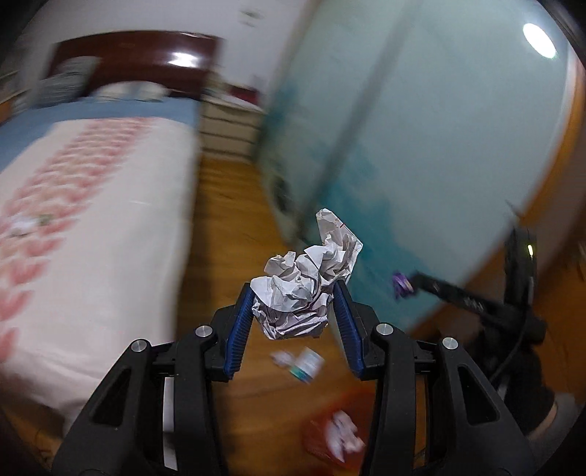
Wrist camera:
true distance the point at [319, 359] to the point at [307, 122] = 1213 mm.
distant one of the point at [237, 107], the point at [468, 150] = The point at [237, 107].
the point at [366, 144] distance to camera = 807 mm.
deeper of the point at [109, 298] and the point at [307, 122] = The point at [307, 122].
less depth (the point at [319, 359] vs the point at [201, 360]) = The point at [201, 360].
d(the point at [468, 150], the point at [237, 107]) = 1580 mm.
